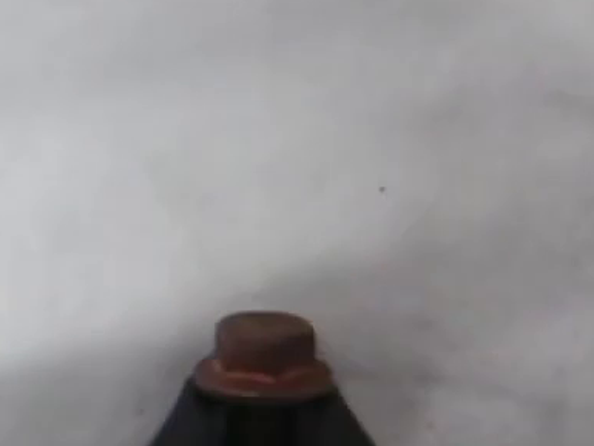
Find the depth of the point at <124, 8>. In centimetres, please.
Somewhere near 11.8 cm.
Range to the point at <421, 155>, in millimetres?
It's 126 mm away.
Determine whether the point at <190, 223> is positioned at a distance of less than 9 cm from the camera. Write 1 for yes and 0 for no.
0
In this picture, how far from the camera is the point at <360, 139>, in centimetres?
Roughly 12.4 cm.
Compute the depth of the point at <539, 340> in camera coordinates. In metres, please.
Depth: 0.131 m.
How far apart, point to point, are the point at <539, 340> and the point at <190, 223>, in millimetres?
I'd say 62 mm.
